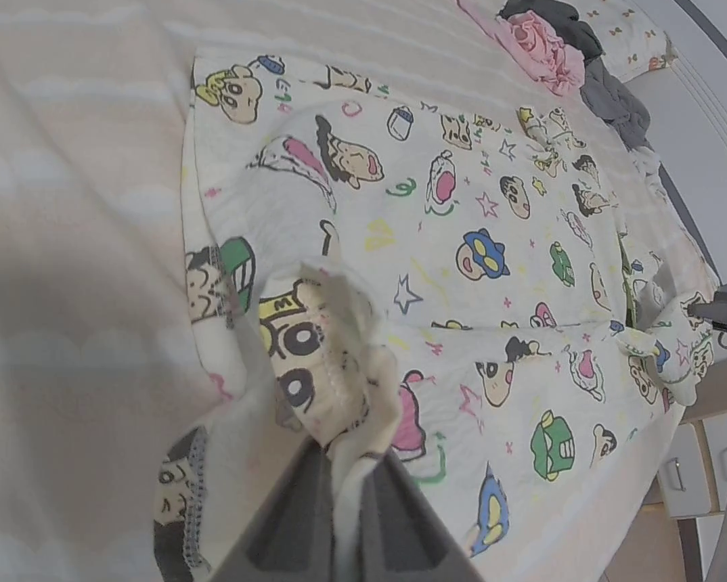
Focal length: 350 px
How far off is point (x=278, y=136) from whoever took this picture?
6.9in.
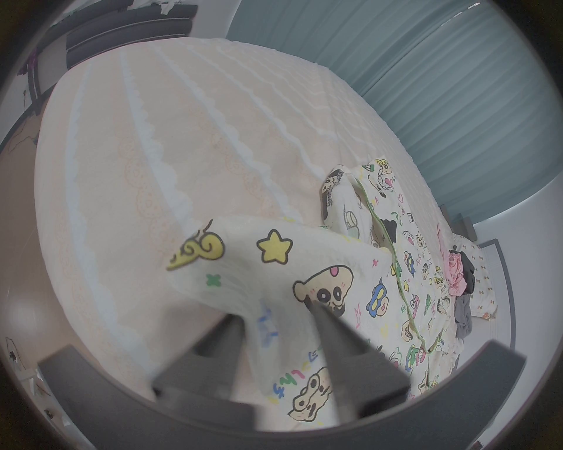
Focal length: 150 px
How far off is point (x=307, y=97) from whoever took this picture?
10.7in.
